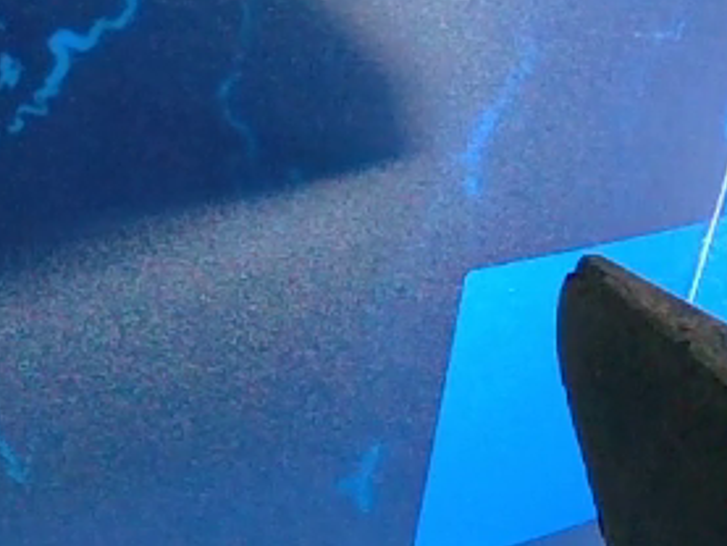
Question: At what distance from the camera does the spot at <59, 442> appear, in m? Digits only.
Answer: 0.174

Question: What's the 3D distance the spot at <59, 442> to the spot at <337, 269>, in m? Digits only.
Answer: 0.050

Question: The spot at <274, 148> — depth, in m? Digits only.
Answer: 0.161

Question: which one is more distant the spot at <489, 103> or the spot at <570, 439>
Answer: spot at <570, 439>

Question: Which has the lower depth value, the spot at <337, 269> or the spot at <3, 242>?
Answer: spot at <3, 242>

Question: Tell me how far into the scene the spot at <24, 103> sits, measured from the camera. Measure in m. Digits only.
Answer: 0.140

